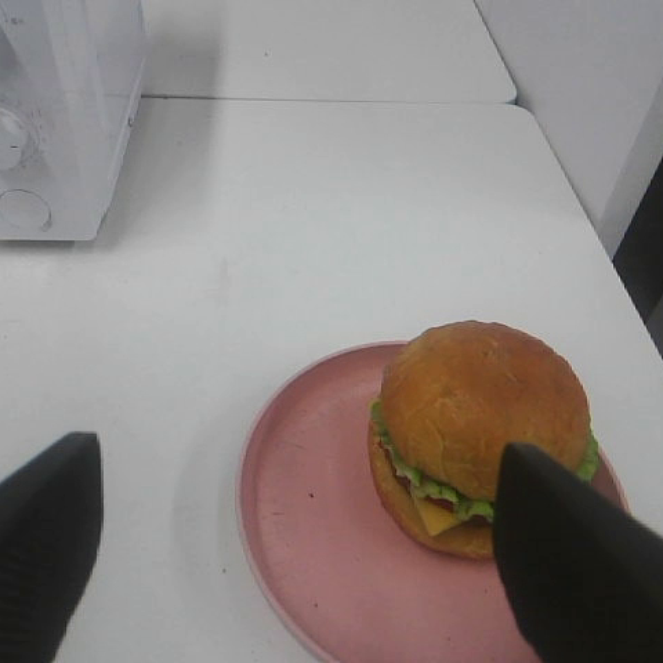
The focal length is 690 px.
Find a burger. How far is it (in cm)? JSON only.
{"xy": [474, 387], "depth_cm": 32.2}
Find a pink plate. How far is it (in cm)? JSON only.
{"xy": [359, 593], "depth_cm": 34.7}
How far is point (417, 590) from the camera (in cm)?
34.9
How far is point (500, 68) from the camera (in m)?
0.745
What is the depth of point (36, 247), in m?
0.530
